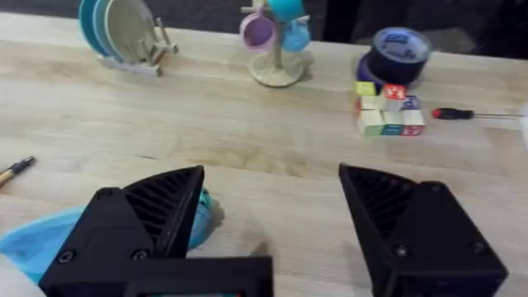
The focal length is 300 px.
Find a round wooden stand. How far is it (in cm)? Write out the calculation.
Position in the image: (275, 77)
Edges: (250, 69), (304, 69)
Span in pixels = 304 - 250 = 54 px
Real span: about 10.0 cm
Depth = focal length * real span / span in pixels = 300 * 10.0 / 54 = 55.6 cm
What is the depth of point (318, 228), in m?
0.407
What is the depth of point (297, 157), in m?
0.467
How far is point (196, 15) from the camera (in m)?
2.141
